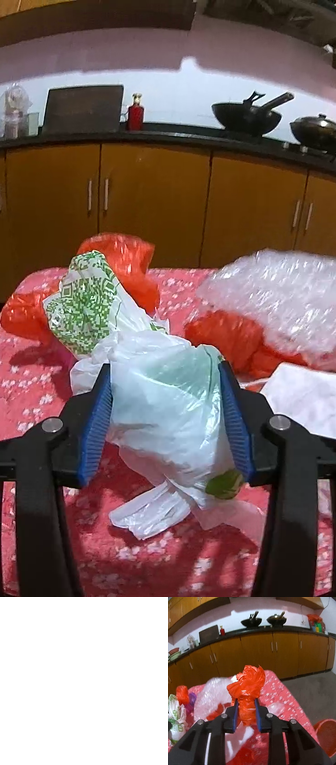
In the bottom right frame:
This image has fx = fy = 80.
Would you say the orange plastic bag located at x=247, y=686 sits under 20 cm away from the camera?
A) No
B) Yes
B) Yes

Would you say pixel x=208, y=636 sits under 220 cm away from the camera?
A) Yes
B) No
A) Yes

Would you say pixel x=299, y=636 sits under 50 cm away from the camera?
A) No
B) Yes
A) No

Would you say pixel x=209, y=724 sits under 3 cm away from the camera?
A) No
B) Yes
A) No

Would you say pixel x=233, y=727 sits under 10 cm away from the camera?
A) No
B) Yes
B) Yes

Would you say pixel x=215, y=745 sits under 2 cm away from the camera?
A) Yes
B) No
B) No

